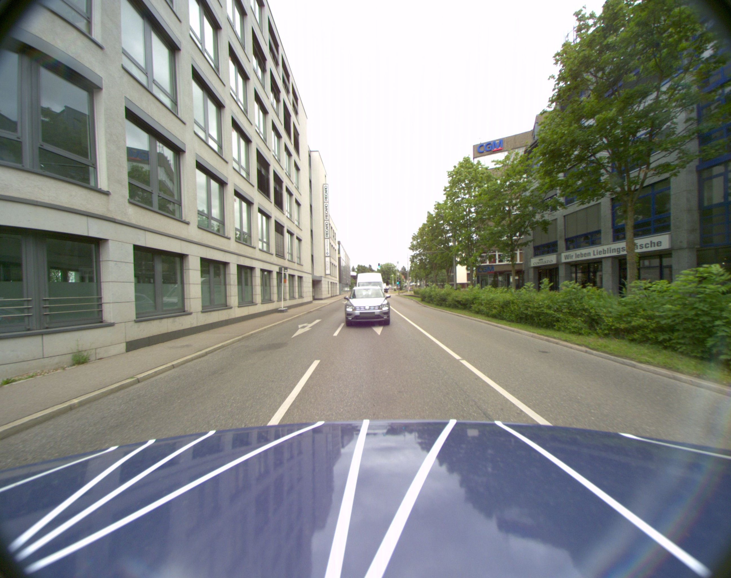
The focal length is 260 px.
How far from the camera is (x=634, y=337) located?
18.6 ft

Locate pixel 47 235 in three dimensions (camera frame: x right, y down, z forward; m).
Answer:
(-6.31, -1.11, 5.08)

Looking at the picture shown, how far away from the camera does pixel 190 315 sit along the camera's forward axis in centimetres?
885

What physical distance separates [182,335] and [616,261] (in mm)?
23187

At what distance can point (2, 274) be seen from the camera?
4.78 metres

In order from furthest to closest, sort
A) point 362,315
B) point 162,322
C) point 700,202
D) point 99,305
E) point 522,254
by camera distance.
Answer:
point 522,254 > point 700,202 > point 362,315 > point 162,322 > point 99,305

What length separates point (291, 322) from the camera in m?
13.6

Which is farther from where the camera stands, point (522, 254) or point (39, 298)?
point (522, 254)

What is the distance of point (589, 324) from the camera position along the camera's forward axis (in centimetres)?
665

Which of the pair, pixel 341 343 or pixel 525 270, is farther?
pixel 525 270

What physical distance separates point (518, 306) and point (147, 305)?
1209 centimetres

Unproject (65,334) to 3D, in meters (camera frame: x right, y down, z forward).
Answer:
(-6.39, 0.89, 5.45)

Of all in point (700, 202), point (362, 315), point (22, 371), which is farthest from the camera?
point (700, 202)

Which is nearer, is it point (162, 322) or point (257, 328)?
point (162, 322)

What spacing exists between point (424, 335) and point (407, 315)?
6.74 meters

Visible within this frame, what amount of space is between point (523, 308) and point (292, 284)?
1770 cm

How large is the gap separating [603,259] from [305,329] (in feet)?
62.9

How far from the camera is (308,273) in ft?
87.4

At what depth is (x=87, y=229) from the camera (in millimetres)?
5658

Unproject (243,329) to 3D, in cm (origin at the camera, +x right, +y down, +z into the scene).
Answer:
(-522, 159, 1086)

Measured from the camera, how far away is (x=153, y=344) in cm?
729

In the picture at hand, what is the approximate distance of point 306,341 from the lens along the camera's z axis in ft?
27.7

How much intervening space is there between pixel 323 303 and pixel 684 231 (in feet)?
85.4
